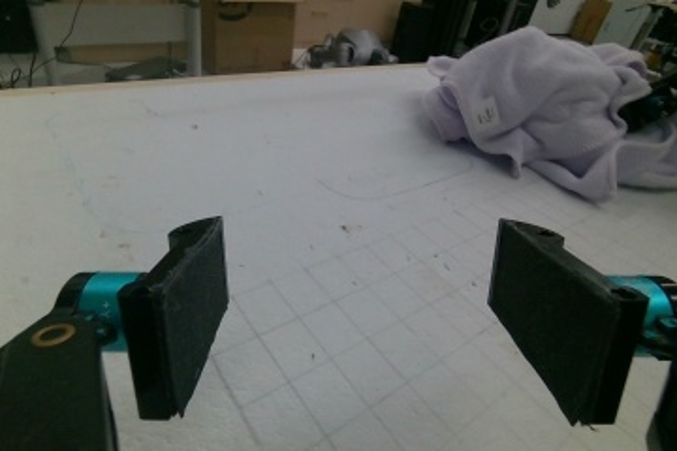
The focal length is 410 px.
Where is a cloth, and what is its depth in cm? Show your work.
Location: (531, 94)
Endpoints: (552, 180), (580, 45)
Apparent size = √((580 − 552)² + (180 − 45)²) = 138 px
True size ≈ 11.5 cm
Depth = focal length × true size ÷ apparent size = 410 × 11.5 ÷ 138 = 34.2 cm
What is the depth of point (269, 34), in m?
2.345
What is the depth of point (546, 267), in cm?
8.2
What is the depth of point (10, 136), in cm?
26.4
